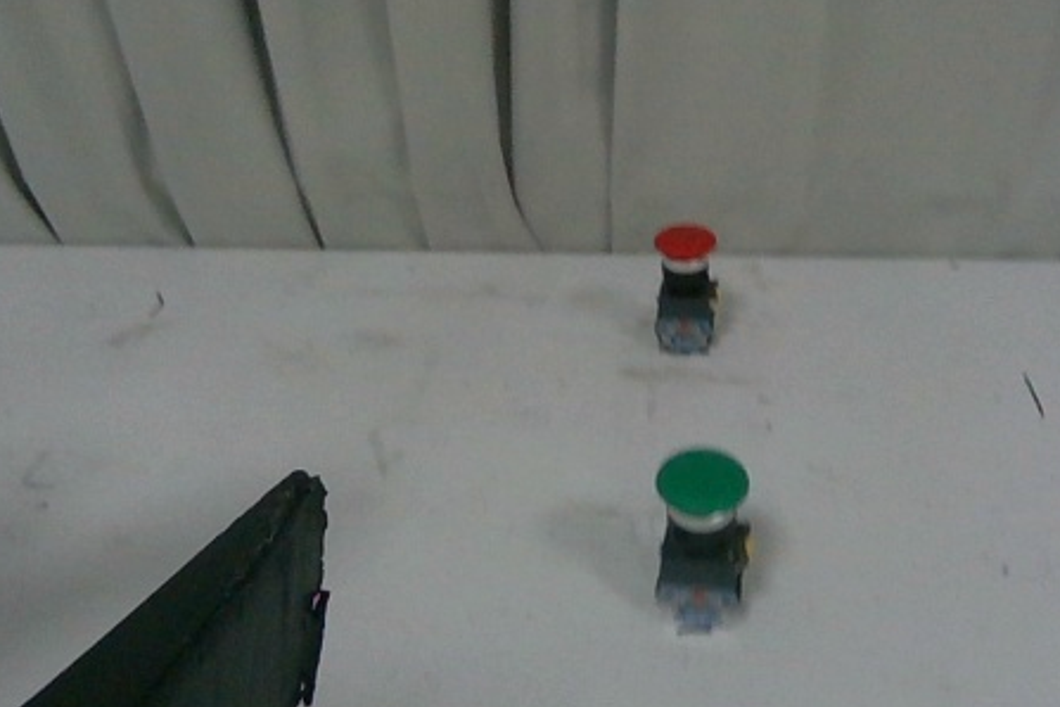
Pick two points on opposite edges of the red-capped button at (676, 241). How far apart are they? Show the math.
Actual span ≈ 3.6 cm
Edge pixels: (655, 241), (714, 241)
Apparent span = 714 − 655 = 59 px
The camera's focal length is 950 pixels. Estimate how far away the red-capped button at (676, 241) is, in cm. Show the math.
Distance = focal length × actual span ÷ apparent span = 950 × 3.6 ÷ 59 = 58.0 cm
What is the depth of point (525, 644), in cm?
41.0
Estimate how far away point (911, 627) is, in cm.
40.6
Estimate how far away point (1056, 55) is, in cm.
58.2
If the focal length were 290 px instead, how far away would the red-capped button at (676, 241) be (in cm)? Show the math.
Distance = focal length × actual span ÷ apparent span = 290 × 3.6 ÷ 59 = 17.7 cm
